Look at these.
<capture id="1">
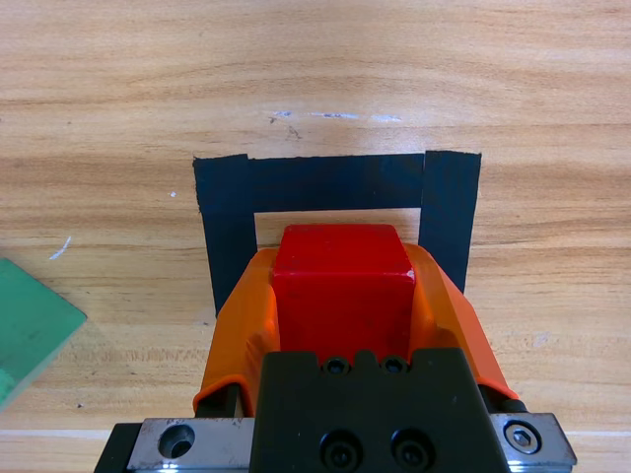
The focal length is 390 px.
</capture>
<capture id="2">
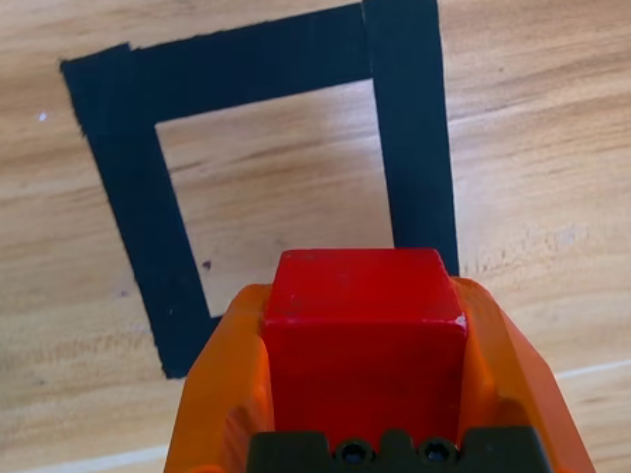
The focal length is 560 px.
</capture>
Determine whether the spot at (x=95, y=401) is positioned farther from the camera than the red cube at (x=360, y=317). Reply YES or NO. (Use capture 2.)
YES
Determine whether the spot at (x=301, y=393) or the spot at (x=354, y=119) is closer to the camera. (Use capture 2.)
spot at (x=301, y=393)
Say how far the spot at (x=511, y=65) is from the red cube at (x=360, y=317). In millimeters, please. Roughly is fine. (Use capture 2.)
93
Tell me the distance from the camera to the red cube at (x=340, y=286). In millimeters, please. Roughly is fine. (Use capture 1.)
110
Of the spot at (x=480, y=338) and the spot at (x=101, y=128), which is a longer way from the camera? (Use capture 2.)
spot at (x=101, y=128)
